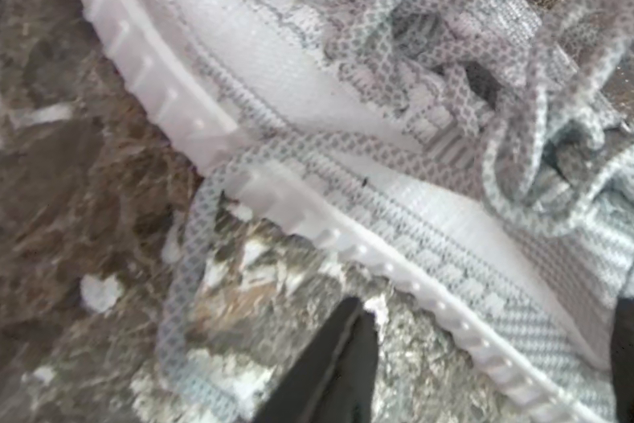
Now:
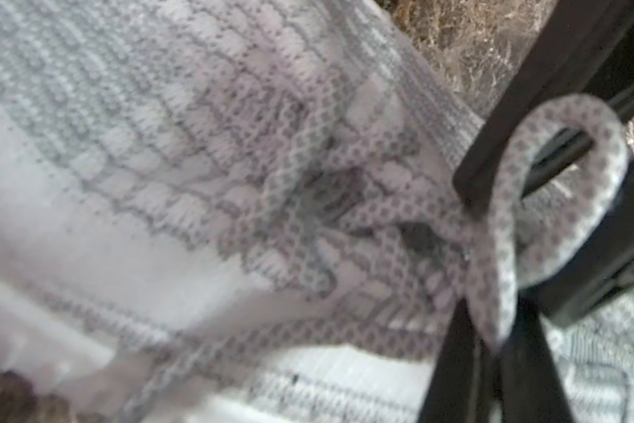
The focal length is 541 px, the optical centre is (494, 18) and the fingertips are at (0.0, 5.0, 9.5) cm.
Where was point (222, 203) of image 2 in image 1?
[331, 18]
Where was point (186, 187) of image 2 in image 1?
[307, 2]
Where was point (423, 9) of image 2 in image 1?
out of view
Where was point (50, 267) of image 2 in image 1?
[206, 34]
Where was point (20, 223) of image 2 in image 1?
out of view
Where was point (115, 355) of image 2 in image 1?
[236, 126]
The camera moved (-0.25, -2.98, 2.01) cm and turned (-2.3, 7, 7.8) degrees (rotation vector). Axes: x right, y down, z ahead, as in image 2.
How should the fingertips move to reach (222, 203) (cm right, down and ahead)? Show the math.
Match in image 1: (331, 18)
Lens distortion: small
Without the rotation = (331, 18) rotated by (2.3, -7, -7.8) degrees = (256, 24)
Disparity in y = 24 - 203 = -179 px
Pixels from centre = 24 - 18 = 6 px
Depth = (focal length * move down - pixels from centre * move ahead) / disparity = (541 * (-2.98) - 6 * 2.01) / (-179) = (-1612.18 - 12.06) / (-179) = -1624.24 / (-179) = 9.1 cm
Right of the camera ~ -4.6 cm
Down from the camera ~ 2.9 cm
Offset = (right, down, depth) - fingertips = (-4.6, 2.9, 9.1) - (0.0, 5.0, 9.5) = (-4.6, -2.1, -0.4) cm
Would the fingertips close on that exact spot? no
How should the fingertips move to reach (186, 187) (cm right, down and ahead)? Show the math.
Match in image 1: (307, 2)
Lens distortion: small
Without the rotation = (307, 2) rotated by (2.3, -7, -7.8) degrees = (227, 10)
Disparity in y = 10 - 187 = -177 px
Pixels from centre = 10 - 18 = -8 px
Depth = (focal length * move down - pixels from centre * move ahead) / disparity = (541 * (-2.98) - (-8) * 2.01) / (-177) = (-1612.18 - (-16.08)) / (-177) = -1596.1 / (-177) = 9.0 cm
Right of the camera ~ -5.1 cm
Down from the camera ~ 2.6 cm
Offset = (right, down, depth) - fingertips = (-5.1, 2.6, 9.0) - (0.0, 5.0, 9.5) = (-5.1, -2.4, -0.5) cm
Would the fingertips close on that exact spot? no
